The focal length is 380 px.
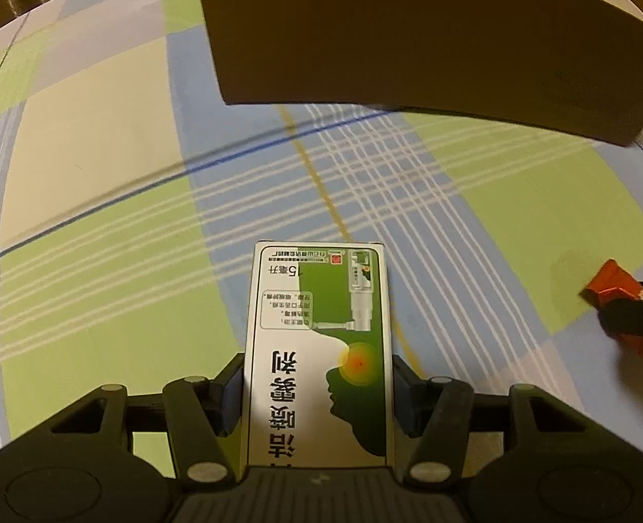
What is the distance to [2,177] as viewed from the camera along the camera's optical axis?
8.48 inches

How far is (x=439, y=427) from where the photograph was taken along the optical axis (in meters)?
0.075

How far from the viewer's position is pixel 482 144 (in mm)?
232

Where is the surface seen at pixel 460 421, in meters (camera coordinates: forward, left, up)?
(0.077, -0.032, -0.036)

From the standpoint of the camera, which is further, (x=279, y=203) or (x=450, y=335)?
(x=279, y=203)

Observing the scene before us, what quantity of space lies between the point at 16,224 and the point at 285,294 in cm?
20.5

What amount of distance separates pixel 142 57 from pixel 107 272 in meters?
0.203

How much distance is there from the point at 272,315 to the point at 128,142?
17.3cm

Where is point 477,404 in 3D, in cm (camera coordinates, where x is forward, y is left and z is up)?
(9.2, -4.2, -3.8)

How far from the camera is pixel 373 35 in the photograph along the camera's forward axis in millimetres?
188

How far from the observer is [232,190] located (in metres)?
0.210

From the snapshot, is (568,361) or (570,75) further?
(570,75)

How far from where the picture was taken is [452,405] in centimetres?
8.5

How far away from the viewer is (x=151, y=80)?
253mm

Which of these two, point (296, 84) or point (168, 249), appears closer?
point (168, 249)

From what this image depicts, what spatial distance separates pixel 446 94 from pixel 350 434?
21.3 cm

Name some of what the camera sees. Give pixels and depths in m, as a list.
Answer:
- brown cardboard box [431, 33]: 0.183 m
- green-and-white printed medicine carton [319, 356]: 0.135 m

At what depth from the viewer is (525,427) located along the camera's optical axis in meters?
0.069
